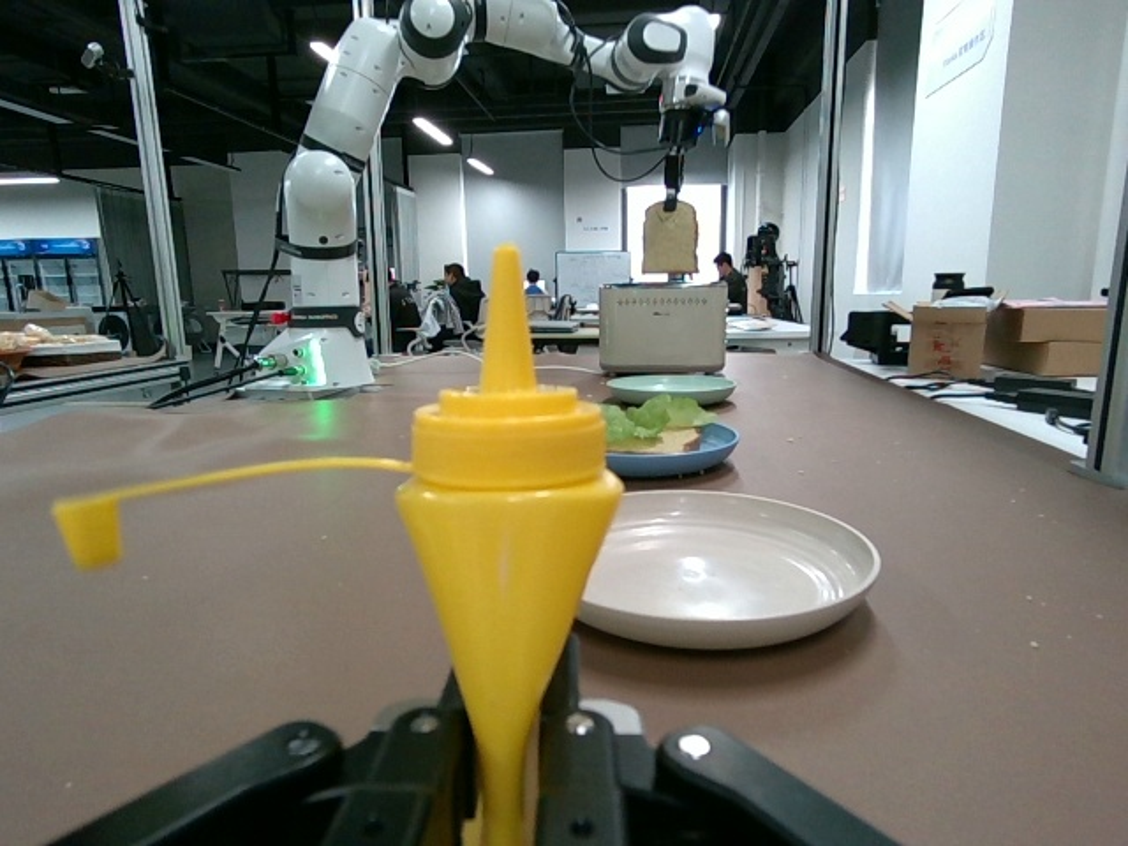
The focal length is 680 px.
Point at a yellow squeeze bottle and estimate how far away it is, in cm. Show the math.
Pixel: (512, 476)
Endpoints: (402, 518), (587, 571)
Size in the image = sqrt((587 - 402)^2 + (571 - 518)^2) = 192 px
Real size: about 3.6 cm
Depth = focal length * real size / size in the image = 680 * 3.6 / 192 = 12.8 cm
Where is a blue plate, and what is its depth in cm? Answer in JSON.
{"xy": [695, 459], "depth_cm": 61.1}
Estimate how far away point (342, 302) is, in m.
1.174
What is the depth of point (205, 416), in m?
0.938
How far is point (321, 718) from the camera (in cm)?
27.2
